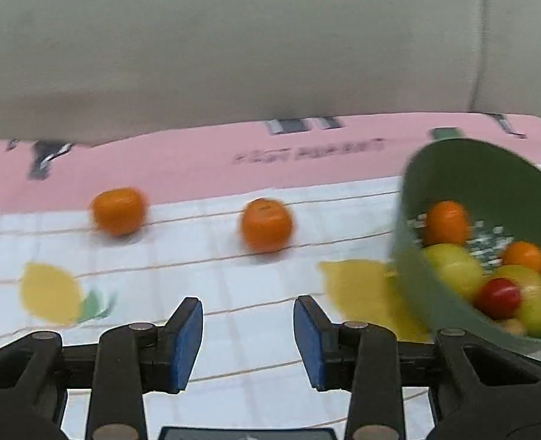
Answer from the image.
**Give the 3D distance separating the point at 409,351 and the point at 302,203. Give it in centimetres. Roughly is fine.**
The vector from the point at 409,351 to the point at 302,203 has a length of 31 centimetres.

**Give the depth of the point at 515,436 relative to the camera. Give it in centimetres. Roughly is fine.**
In this image, the depth of the point at 515,436 is roughly 6 centimetres.

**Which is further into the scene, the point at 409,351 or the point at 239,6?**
Of the point at 409,351 and the point at 239,6, the more remote from the camera is the point at 239,6.

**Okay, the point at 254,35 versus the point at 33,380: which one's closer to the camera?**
Comparing the point at 254,35 and the point at 33,380, the smaller distance from the camera belongs to the point at 33,380.

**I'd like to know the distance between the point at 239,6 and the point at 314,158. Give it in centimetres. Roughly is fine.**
The point at 239,6 and the point at 314,158 are 18 centimetres apart.

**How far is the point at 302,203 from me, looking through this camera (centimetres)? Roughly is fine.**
The camera is separated from the point at 302,203 by 40 centimetres.

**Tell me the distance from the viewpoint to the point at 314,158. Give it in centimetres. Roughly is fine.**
Seen from the camera, the point at 314,158 lies at a depth of 45 centimetres.

